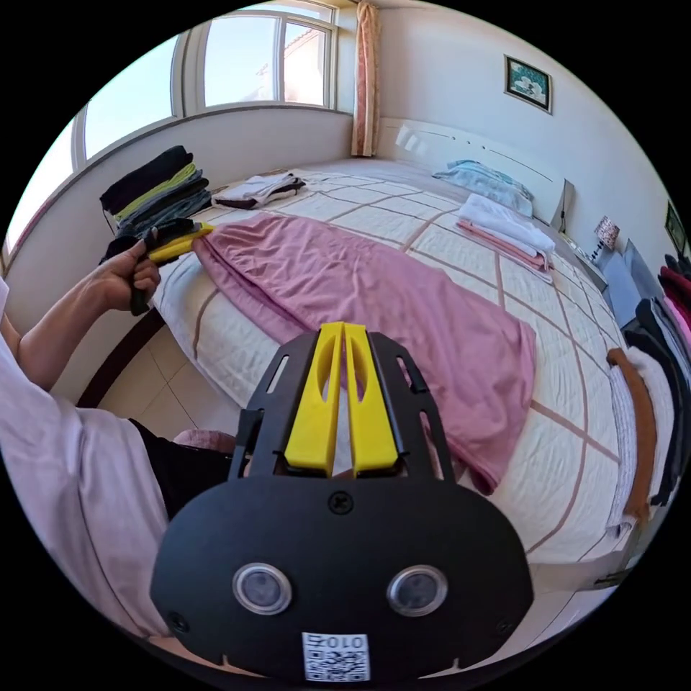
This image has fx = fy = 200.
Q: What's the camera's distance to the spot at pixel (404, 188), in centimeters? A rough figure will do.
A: Around 74 centimeters.
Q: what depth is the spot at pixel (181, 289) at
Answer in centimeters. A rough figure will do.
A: I'd say 31 centimeters.
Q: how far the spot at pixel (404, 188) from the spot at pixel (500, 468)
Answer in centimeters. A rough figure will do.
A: Approximately 108 centimeters.
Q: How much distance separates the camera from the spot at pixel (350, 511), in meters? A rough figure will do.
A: Approximately 0.04 meters.
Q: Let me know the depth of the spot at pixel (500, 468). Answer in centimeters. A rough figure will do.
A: 15 centimeters, roughly.
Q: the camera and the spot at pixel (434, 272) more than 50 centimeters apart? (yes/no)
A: No
